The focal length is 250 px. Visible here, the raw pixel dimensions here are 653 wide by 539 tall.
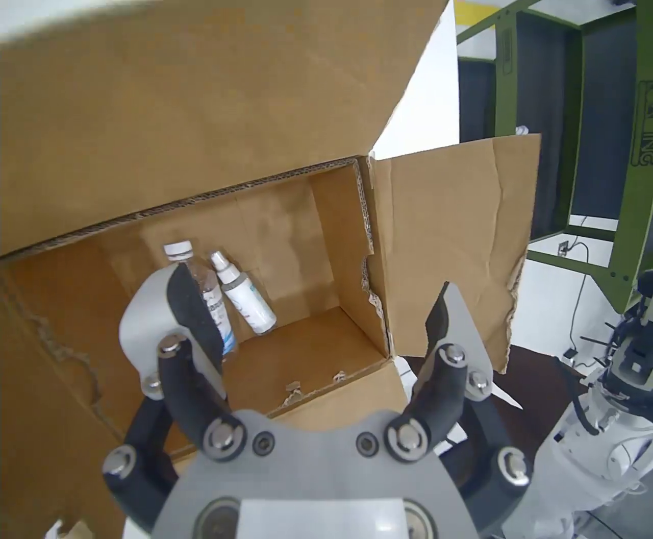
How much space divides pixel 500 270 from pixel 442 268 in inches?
1.84

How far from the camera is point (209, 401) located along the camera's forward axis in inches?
2.79

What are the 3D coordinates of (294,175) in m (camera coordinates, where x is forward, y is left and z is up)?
(0.199, 0.019, 0.078)

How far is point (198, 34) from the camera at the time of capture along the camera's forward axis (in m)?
0.081

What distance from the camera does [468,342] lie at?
0.299 ft

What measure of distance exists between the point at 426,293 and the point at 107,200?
0.896 ft

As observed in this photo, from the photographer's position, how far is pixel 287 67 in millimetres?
105

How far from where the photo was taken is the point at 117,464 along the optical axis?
0.064 metres

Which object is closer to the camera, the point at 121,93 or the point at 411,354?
the point at 121,93

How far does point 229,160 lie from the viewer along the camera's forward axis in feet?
0.503

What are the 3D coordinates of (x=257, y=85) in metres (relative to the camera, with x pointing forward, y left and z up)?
(0.109, 0.028, 0.086)

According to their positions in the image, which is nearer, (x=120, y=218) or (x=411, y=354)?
(x=120, y=218)

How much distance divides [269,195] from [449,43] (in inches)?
14.71

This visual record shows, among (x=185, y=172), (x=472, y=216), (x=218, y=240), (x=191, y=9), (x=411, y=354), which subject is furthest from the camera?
(x=218, y=240)

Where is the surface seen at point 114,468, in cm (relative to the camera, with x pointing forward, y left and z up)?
(6.3, 5.7, -5.6)

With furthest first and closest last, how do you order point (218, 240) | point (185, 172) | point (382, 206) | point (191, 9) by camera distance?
point (218, 240), point (382, 206), point (185, 172), point (191, 9)

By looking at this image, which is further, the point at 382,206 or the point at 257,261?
the point at 257,261

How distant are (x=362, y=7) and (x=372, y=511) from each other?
16.1 cm

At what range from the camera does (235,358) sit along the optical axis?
35.6 centimetres

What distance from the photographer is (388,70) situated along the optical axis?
12.6 cm

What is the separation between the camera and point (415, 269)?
0.241m

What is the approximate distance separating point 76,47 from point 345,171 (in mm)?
198

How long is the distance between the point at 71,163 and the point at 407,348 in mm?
323
